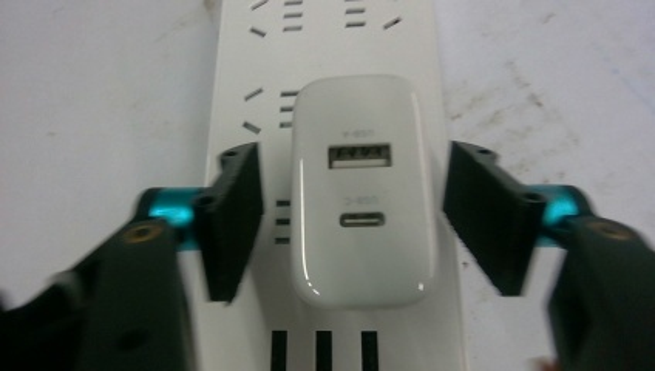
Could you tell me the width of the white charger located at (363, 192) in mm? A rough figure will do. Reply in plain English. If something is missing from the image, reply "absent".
Side to side, the width of the white charger located at (363, 192) is about 38 mm.
